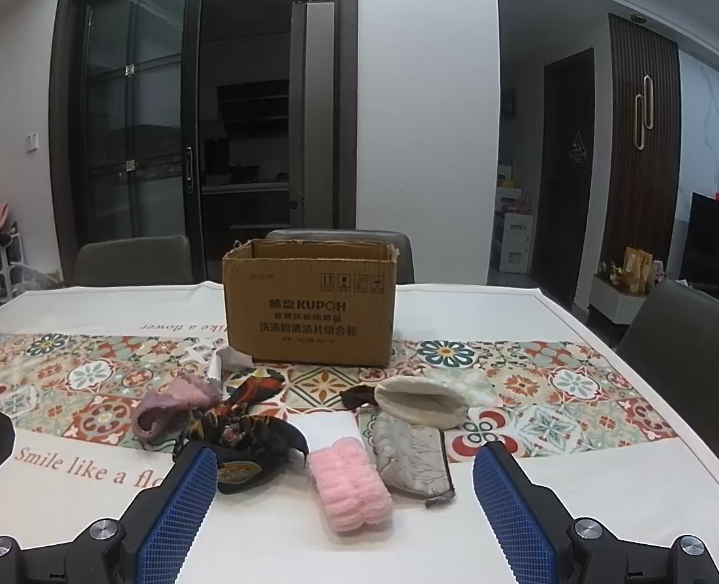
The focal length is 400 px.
how far away is the fluffy pink towelling roll seen at 348,485 from the camera in this shot
a. 16.3 in b. 11.7 in
b.
What is the depth value of the grey fabric pouch seen at 410,456?
a. 8.7 in b. 14.5 in
b.
How much farther from the camera is the open brown cardboard box seen at 309,306 than the point at 360,453?
a. 2.4 in b. 8.1 in c. 4.4 in
b.
Can you estimate how far the grey fabric pouch seen at 410,456 is from the fluffy pink towelling roll seen at 348,485?
a. 7.8 in b. 35.4 in c. 16.6 in d. 3.6 in
d.
Depth difference? the point at 209,215 vs. the point at 252,429.
a. 63.2 in b. 128.5 in
b.
Compute the depth of the point at 53,81 in camera coordinates.
a. 23.2 in b. 55.9 in c. 36.0 in
b.
Work out whether the point at 547,573 or the point at 378,16 is the more distant one.
a. the point at 378,16 b. the point at 547,573
a.
Range to the point at 611,246?
a. 48.8 in b. 12.8 in c. 25.0 in d. 95.6 in
d.
